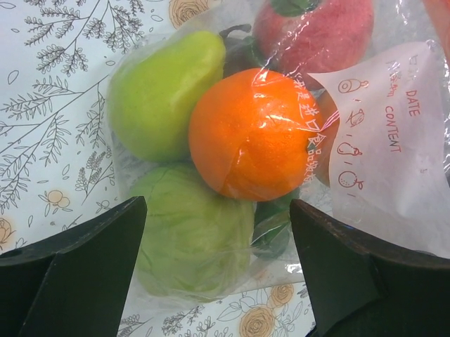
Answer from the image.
Q: Suppose the green fruit @ (153,95) got nudged directly away from the orange @ (254,121). Would it move to the left or right in the image?
A: Left
Q: From the viewpoint of someone looking back toward the camera, is the green fruit @ (153,95) right of the orange @ (254,121)?
A: Yes
